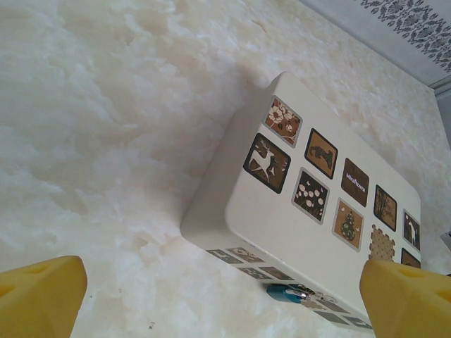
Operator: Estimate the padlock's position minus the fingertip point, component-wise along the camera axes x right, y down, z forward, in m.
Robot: (0.061, 0.078, 0.159)
